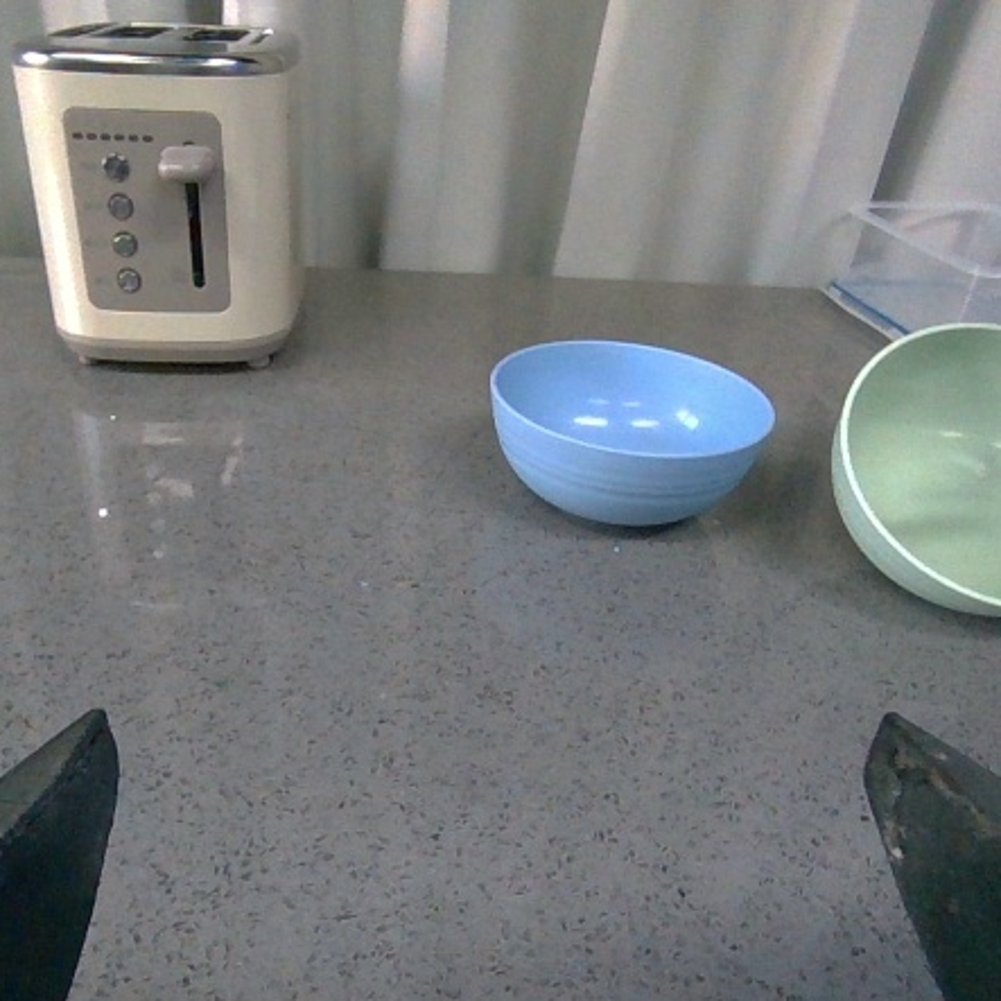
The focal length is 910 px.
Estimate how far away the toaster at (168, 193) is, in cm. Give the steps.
True size ≈ 14.7 cm
Edge pixels: (35, 197), (297, 191)
Size in the image = √((297 - 35)² + (197 - 191)²) = 262 px
Depth = focal length × true size / size in the image = 910 × 14.7 / 262 = 51.1 cm
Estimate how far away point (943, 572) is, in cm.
39.5
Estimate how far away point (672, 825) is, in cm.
28.0
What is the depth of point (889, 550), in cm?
37.4
